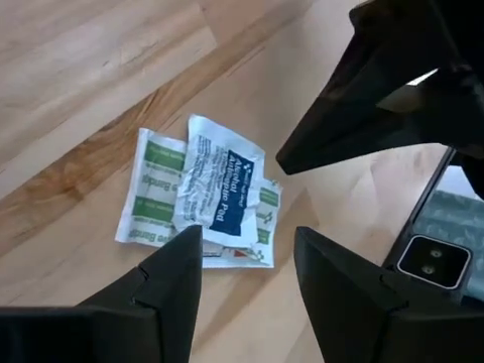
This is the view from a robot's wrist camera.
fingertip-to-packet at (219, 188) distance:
37mm
